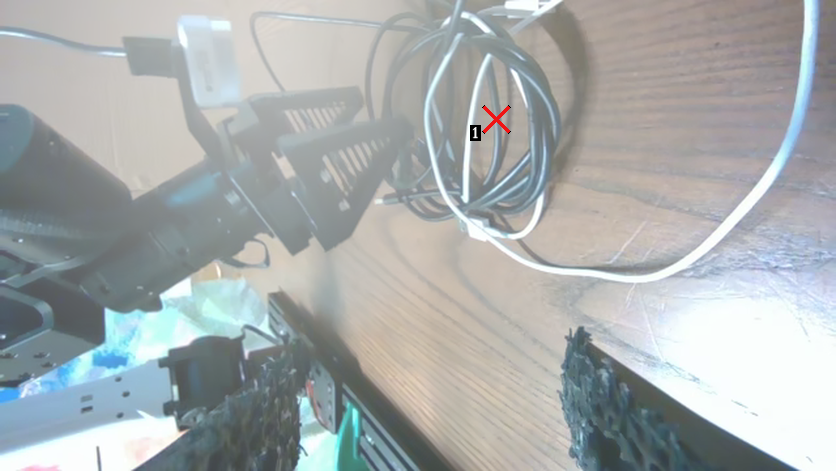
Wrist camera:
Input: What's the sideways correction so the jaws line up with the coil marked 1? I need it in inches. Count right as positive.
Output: 1.8
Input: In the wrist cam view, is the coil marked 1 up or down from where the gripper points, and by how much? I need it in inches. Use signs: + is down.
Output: -1.2
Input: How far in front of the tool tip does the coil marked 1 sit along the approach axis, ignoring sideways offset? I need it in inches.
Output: 6.7
